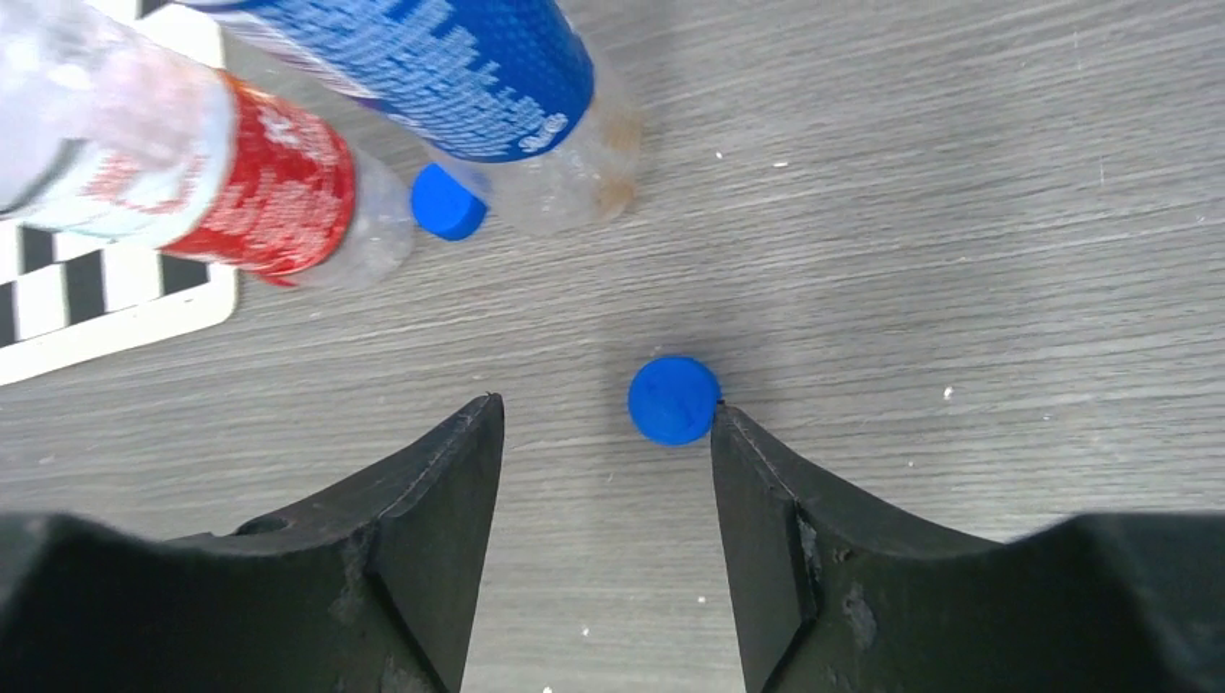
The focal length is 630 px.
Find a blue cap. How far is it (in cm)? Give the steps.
Position in the image: (673, 389)
Edges: (629, 401), (717, 401)
Size in pixels = 717 - 629 = 88 px
Real size ≈ 2.9 cm
Depth = focal length · real size / size in pixels = 630 · 2.9 / 88 = 20.8 cm
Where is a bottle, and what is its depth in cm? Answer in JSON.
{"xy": [163, 159], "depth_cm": 15.4}
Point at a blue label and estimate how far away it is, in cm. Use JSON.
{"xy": [474, 71], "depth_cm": 13.0}
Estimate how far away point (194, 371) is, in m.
0.297
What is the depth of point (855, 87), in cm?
20.4
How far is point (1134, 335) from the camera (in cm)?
17.4
